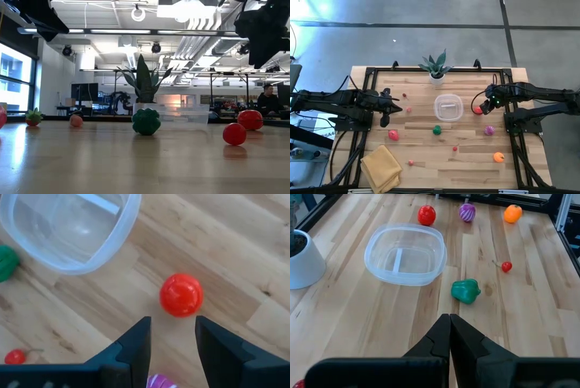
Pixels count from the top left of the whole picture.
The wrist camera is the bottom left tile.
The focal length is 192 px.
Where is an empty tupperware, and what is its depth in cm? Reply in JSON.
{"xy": [69, 220], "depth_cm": 29.0}
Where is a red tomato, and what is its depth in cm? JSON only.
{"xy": [180, 294], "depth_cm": 22.3}
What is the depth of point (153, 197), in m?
0.270
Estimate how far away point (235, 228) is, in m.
0.255
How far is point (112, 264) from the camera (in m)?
0.281
